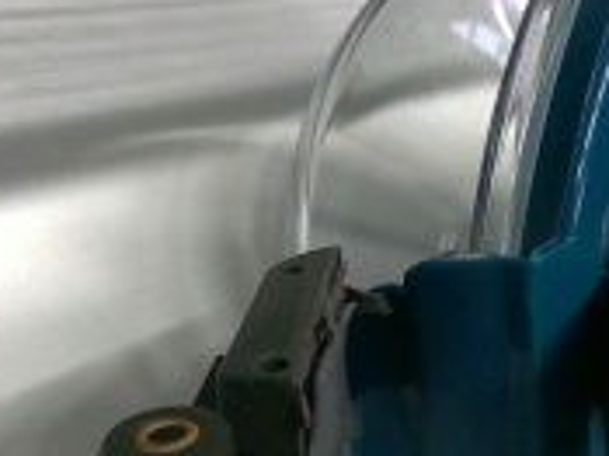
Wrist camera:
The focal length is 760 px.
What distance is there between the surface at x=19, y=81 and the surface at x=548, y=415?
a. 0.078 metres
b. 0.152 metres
b
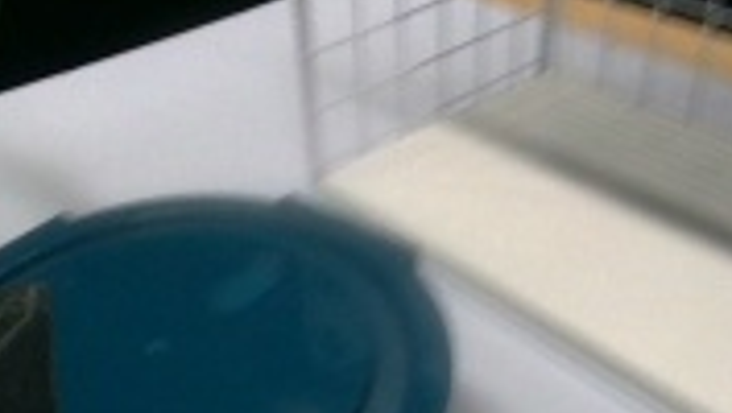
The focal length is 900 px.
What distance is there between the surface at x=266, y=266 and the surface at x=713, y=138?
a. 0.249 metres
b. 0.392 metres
a
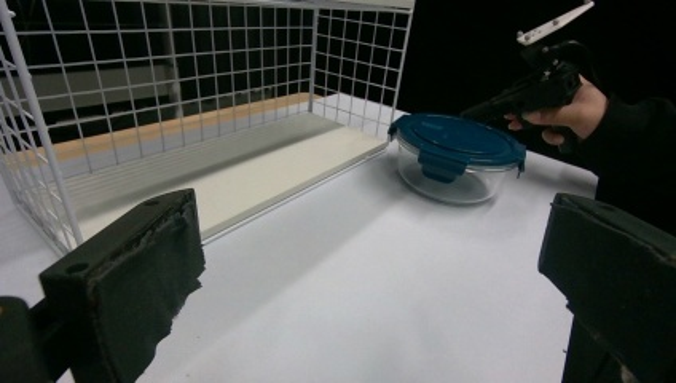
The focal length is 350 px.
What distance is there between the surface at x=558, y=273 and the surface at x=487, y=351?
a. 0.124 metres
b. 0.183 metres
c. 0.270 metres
b
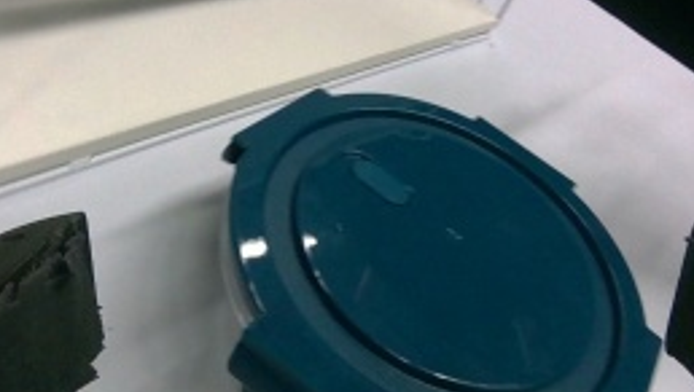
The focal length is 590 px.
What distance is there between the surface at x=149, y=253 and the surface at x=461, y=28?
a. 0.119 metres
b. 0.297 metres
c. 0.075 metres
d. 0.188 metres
b
